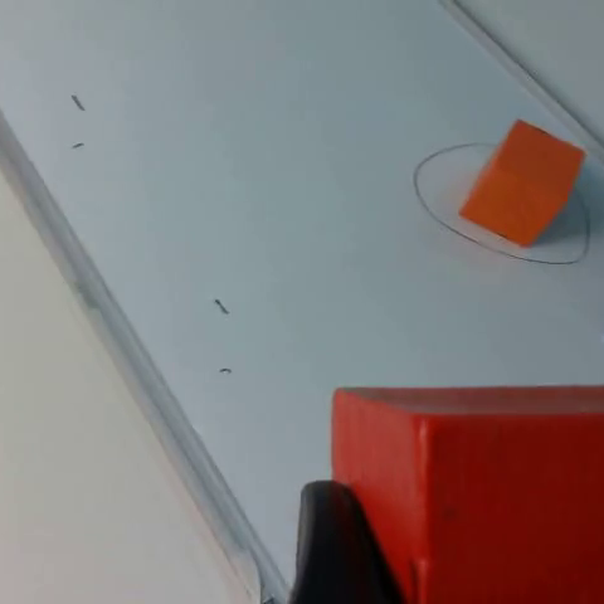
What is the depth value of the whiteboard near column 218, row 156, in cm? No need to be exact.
Depth: 52 cm.
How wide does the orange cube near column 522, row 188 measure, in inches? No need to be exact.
roughly 2 in
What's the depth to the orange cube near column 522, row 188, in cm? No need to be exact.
Maybe 48 cm.
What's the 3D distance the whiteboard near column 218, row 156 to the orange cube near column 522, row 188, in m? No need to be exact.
About 0.20 m, straight-line.
